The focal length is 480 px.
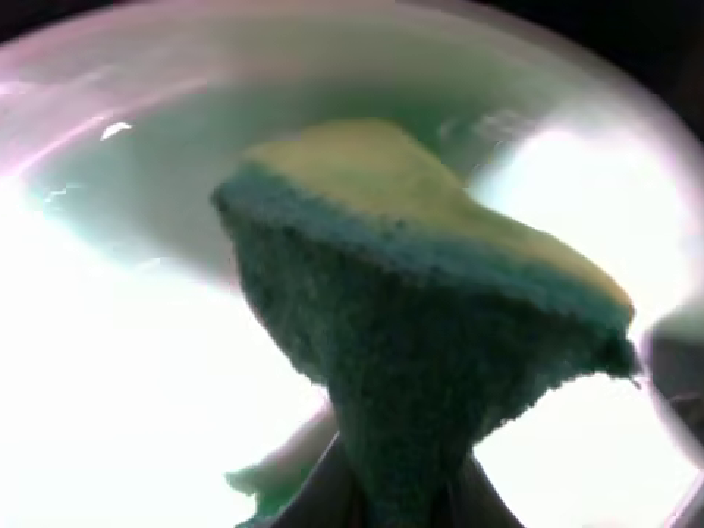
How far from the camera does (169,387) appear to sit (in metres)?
0.110

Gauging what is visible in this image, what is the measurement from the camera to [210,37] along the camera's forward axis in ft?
0.268

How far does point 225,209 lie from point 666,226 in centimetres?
9.4

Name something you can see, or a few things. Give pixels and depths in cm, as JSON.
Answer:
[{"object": "green-and-yellow sponge", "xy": [424, 307], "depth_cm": 7.2}]

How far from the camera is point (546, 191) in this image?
0.095 meters

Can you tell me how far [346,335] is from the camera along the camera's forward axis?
7.6cm

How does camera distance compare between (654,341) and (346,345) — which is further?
(654,341)

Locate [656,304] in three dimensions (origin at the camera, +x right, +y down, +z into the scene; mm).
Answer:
(72, 10, 106)

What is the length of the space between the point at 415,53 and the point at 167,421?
95 millimetres

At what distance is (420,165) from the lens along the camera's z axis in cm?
8.6

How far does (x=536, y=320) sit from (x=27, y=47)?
0.091 meters

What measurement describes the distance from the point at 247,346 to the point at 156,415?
0.090 ft

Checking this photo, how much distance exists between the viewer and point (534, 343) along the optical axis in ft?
0.239

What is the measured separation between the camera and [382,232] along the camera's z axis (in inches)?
2.95

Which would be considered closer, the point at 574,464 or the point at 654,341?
the point at 654,341

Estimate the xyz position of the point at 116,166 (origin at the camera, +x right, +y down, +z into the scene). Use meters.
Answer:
(-0.042, -0.018, 0.091)

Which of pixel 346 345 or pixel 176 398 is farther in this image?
pixel 176 398

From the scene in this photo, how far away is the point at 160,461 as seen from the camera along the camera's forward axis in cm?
11.7
